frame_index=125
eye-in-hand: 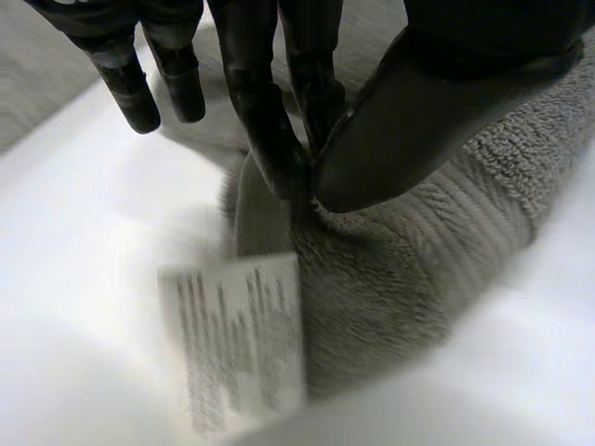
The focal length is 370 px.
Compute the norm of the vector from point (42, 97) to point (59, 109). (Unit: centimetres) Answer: About 2.8 centimeters.
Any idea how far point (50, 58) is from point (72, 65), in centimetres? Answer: About 3.2 centimeters.
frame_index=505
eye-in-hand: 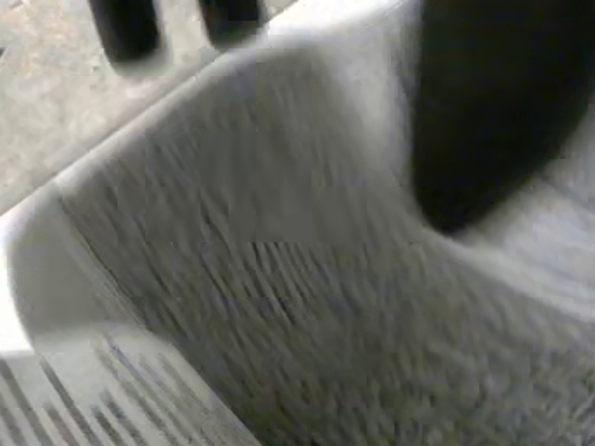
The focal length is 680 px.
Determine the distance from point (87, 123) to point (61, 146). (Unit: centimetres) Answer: About 2.7 centimeters.
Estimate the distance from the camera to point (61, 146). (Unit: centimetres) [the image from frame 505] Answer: About 50.3 centimeters.
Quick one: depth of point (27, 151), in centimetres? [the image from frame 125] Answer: About 49.8 centimeters.
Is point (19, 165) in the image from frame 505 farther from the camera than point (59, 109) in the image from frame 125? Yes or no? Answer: No.
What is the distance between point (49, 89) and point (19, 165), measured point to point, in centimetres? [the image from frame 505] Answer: About 6.2 centimeters.
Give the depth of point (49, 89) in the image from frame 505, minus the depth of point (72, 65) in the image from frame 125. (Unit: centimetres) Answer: -10.3 centimeters.
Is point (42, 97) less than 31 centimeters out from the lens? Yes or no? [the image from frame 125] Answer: No.
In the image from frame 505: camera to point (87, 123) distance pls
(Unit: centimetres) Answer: About 51.0 centimeters.
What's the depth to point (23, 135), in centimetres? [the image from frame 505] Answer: About 48.8 centimeters.
